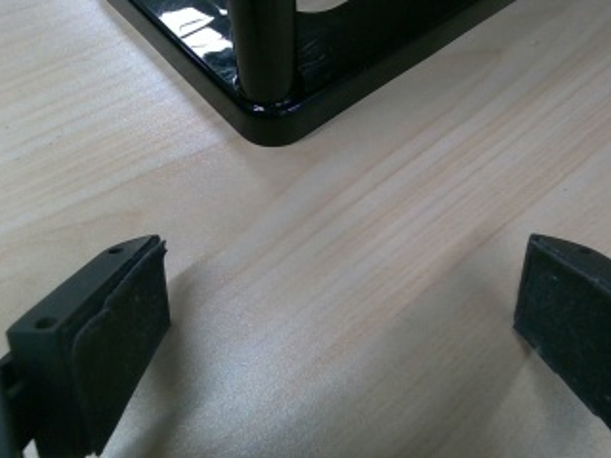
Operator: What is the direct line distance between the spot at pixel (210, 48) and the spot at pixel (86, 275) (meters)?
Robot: Around 0.084 meters, point to point.
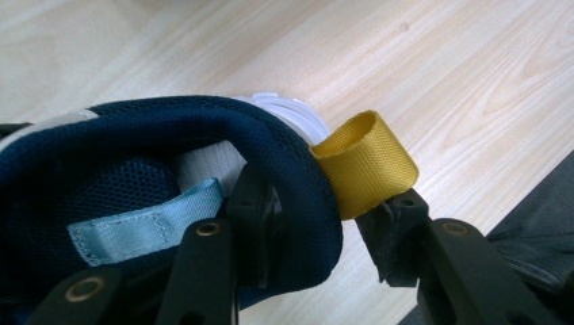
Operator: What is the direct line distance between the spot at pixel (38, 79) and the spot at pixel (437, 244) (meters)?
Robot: Around 0.184 meters, point to point.
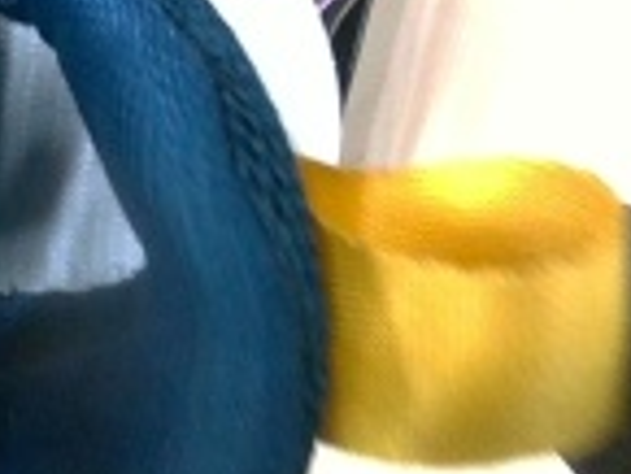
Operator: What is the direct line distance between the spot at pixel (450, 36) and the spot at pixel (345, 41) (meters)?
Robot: Around 0.049 meters, point to point.
